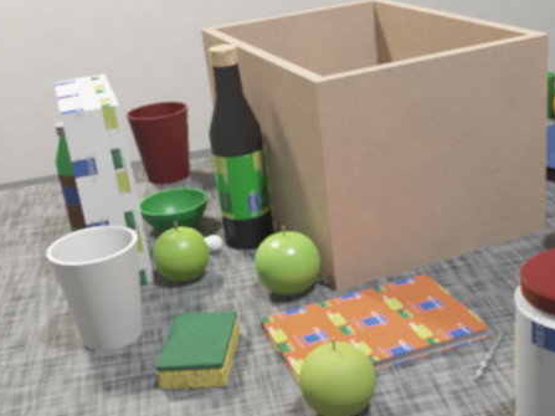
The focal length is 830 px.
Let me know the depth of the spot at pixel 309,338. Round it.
76 cm.
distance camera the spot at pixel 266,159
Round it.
97 cm.
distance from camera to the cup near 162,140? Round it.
119 cm.
